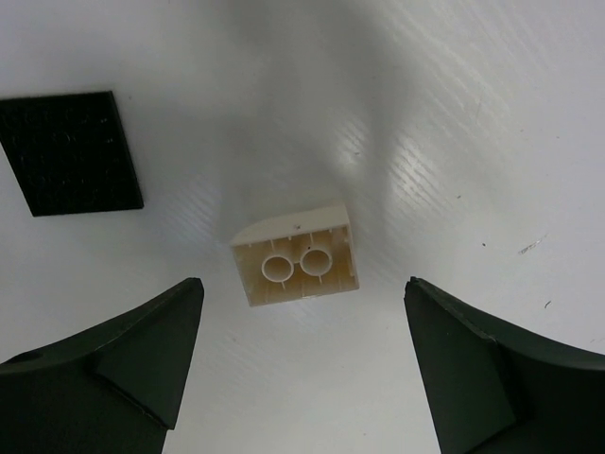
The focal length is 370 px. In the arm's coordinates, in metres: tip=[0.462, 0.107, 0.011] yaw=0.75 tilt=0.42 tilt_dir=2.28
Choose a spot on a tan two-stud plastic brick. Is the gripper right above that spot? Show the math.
Tan two-stud plastic brick: at (293, 257)
Going straight down, the gripper lands at: (302, 275)
Error right in the image ≈ -0.003 m
Error up in the image ≈ 0.008 m
Image right, in the arm's axes = (cos(yaw), sin(yaw)) = (cos(0.75), sin(0.75)) = (0.732, 0.682)
Image up, in the arm's axes = (-sin(yaw), cos(yaw)) = (-0.682, 0.732)
Move = error right · image right + error up · image up = -0.003 · (0.732, 0.682) + 0.008 · (-0.682, 0.732) = (-0.008, 0.004) m
Target = tip + move = (0.462, 0.107) + (-0.008, 0.004) = (0.454, 0.111) m
Distance to move = √((-0.008)² + 0.004²) = 0.009 m
Lined up (within 0.02 m)? 0.009 < 0.02, so yes
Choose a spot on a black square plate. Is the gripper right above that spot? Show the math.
Black square plate: at (63, 142)
Going straight down, the gripper lands at: (302, 275)
Error right in the image ≈ -0.094 m
Error up in the image ≈ 0.053 m
Image right, in the arm's axes = (cos(yaw), sin(yaw)) = (cos(0.75), sin(0.75)) = (0.732, 0.682)
Image up, in the arm's axes = (-sin(yaw), cos(yaw)) = (-0.682, 0.732)
Move = error right · image right + error up · image up = -0.094 · (0.732, 0.682) + 0.053 · (-0.682, 0.732) = (-0.105, -0.025) m
Target = tip + move = (0.462, 0.107) + (-0.105, -0.025) = (0.357, 0.082) m
Distance to move = √((-0.105)² + (-0.025)²) = 0.108 m
Lined up (within 0.02 m)? 0.108 ≥ 0.02, so no
